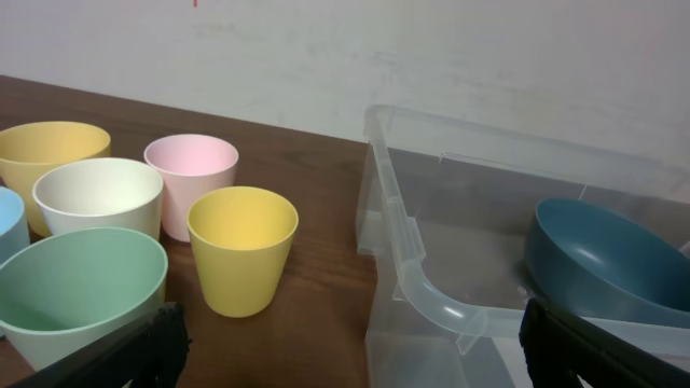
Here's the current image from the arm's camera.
Does the part of the blue bowl at pixel (595,246) fall inside the right half of the frame?
Answer:
yes
Poking the blue bowl at pixel (595,246) so it moves away from the image's vertical centre line: left or right side?
Answer:
left
